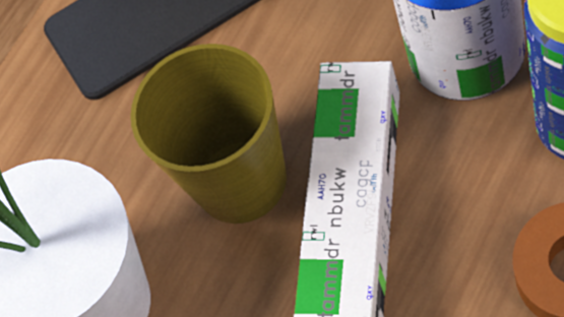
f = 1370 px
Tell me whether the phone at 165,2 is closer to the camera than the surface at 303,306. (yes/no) No.
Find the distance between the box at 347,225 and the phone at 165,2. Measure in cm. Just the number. 23.1
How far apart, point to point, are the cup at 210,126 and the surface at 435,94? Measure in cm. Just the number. 14.2
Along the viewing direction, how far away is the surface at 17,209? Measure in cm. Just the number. 72.6
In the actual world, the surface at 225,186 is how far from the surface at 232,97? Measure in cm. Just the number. 7.0
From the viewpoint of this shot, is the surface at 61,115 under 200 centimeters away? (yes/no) Yes.
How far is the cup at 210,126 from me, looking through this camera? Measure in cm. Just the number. 84.6
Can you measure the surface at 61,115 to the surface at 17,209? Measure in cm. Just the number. 18.9
